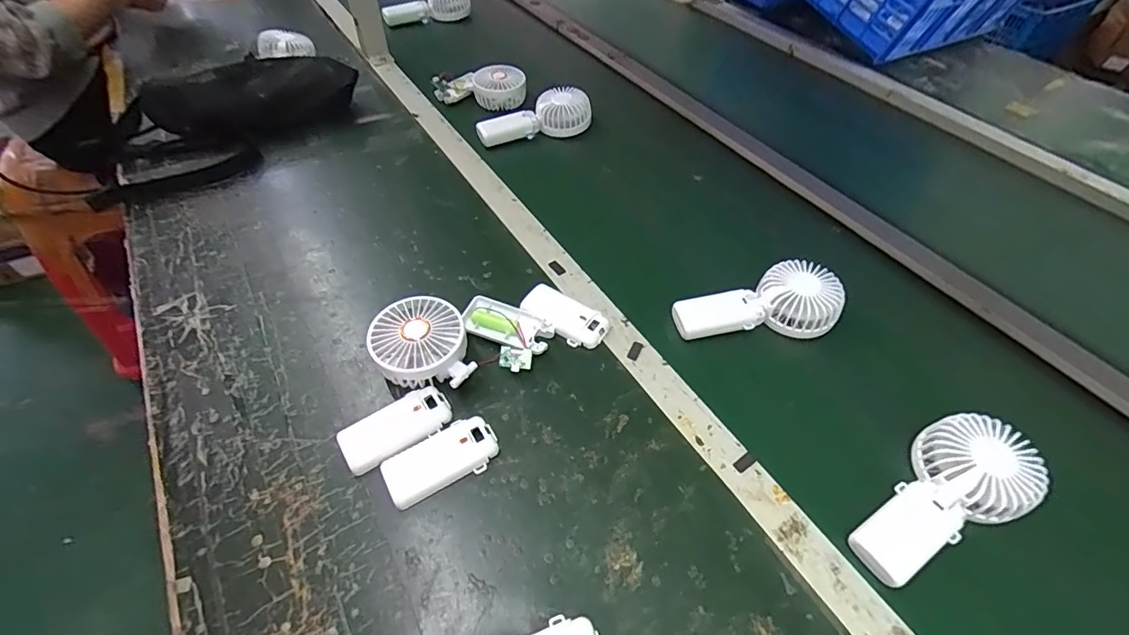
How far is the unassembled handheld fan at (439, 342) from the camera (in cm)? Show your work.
Opposite edges: (366, 333), (553, 332)
Physical size ≈ 17.9 cm
Apparent size = √((553 − 366)² + (333 − 332)²) = 187 px
Focal length ≈ 490 px
Distance = focal length × physical size / apparent size = 490 × 17.9 / 187 = 46.9 cm
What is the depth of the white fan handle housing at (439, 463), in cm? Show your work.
Opposite edges: (386, 487), (495, 435)
Physical size ≈ 10.3 cm
Apparent size = √((495 − 386)² + (487 − 435)²) = 121 px
Distance = focal length × physical size / apparent size = 490 × 10.3 / 121 = 41.7 cm
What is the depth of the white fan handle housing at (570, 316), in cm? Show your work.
Opposite edges: (531, 290), (601, 342)
Physical size ≈ 9.0 cm
Apparent size = √((601 − 531)² + (342 − 290)²) = 87 px
Distance = focal length × physical size / apparent size = 490 × 9.0 / 87 = 50.7 cm
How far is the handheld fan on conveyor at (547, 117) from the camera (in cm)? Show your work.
Opposite edges: (475, 127), (591, 107)
Physical size ≈ 18.5 cm
Apparent size = √((591 − 475)² + (127 − 107)²) = 118 px
Distance = focal length × physical size / apparent size = 490 × 18.5 / 118 = 76.8 cm
